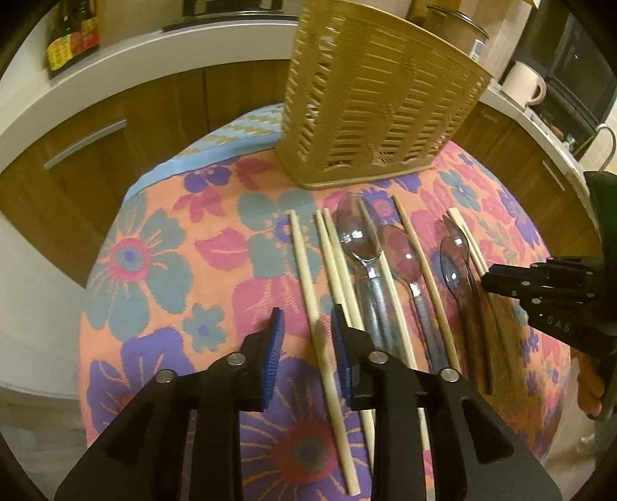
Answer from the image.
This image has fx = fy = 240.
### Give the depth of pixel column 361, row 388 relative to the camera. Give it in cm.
6.8 centimeters

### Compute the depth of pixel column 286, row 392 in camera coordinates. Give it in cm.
11.6 centimeters

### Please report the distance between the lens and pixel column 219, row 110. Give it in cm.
26.1 centimeters

